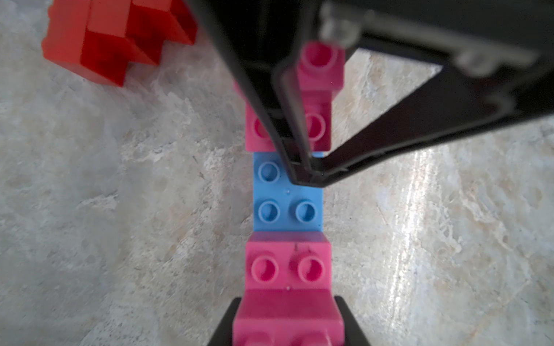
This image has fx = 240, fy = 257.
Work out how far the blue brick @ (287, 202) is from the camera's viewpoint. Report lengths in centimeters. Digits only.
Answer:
10.7
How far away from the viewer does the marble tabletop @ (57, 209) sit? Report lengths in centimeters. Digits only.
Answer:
15.6
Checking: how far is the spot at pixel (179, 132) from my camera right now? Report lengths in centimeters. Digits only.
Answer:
15.2
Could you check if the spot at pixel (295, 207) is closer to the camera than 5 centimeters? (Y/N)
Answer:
N.
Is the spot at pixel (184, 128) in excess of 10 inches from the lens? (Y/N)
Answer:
N.
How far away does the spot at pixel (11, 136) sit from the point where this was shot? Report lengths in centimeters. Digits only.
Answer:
15.8
